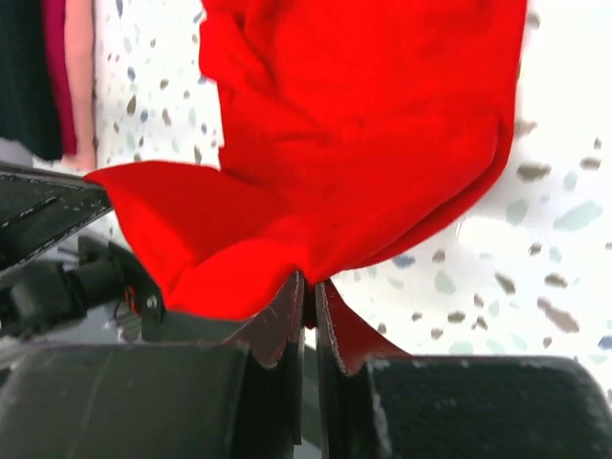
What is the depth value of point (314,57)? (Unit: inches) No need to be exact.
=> Approx. 12 inches
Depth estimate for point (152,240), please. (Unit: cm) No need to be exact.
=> Approx. 22 centimetres
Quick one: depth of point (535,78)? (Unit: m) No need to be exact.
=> Approx. 0.24 metres
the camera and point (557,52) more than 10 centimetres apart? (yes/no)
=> Yes
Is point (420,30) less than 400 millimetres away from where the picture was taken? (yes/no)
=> Yes
